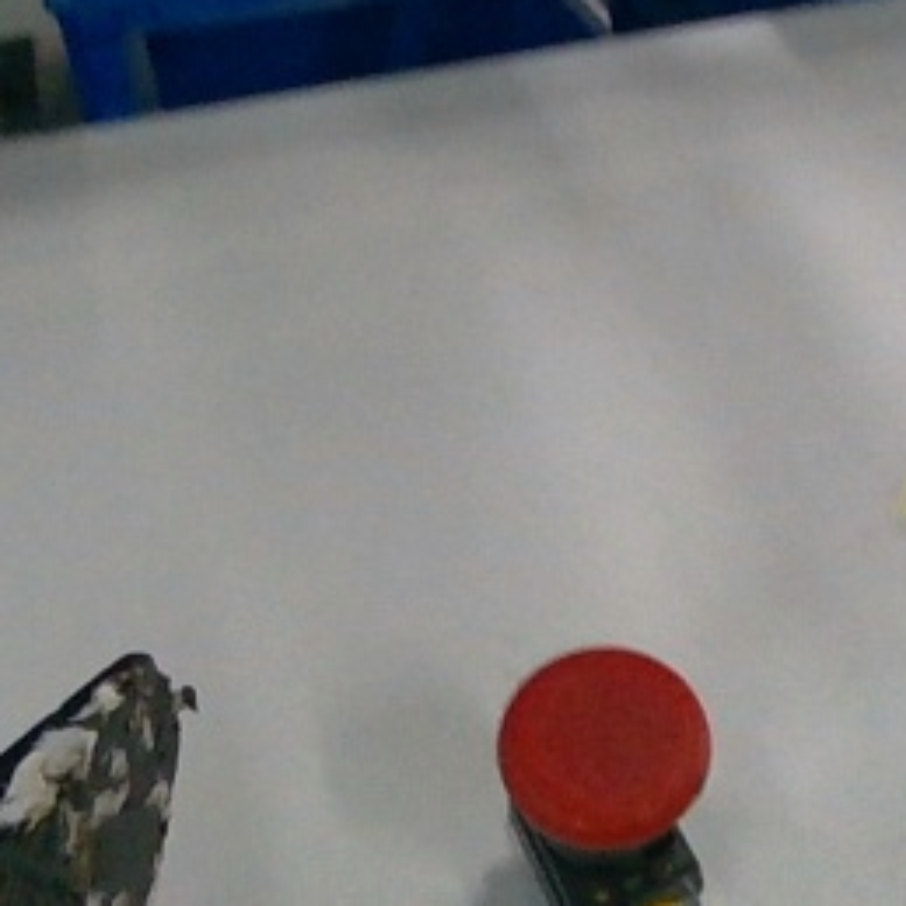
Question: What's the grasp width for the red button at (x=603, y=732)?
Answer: ~3.7 centimeters.

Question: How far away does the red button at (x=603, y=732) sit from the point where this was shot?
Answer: ~24.9 centimeters.

